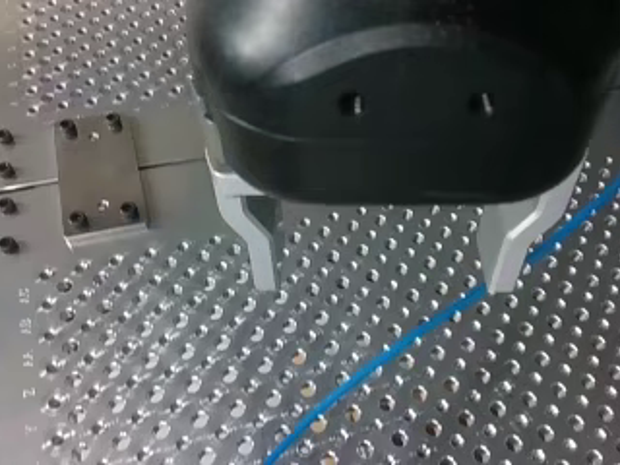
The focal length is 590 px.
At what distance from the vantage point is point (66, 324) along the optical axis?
1.123 ft

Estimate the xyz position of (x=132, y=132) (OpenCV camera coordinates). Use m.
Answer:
(-0.125, -0.070, 0.428)

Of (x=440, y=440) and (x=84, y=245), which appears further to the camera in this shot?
(x=84, y=245)

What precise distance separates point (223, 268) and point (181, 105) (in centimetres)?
14.3

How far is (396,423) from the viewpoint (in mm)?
318

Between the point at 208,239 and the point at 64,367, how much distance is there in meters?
0.111

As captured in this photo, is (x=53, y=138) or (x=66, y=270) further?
(x=53, y=138)

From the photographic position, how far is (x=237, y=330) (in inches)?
13.60

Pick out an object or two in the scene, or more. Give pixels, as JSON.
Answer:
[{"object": "blue cable", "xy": [603, 194]}]

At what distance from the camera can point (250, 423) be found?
1.034ft

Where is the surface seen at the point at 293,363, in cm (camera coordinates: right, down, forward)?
(-0.9, 7.5, 33.6)

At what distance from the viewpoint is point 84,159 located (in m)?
0.404

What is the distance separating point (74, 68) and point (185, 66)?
81 mm

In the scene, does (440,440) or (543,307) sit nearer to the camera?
(440,440)

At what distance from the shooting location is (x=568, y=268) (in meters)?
0.384

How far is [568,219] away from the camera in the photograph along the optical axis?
0.404 meters

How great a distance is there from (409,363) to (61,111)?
0.989 ft

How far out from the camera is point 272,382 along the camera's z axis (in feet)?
1.077
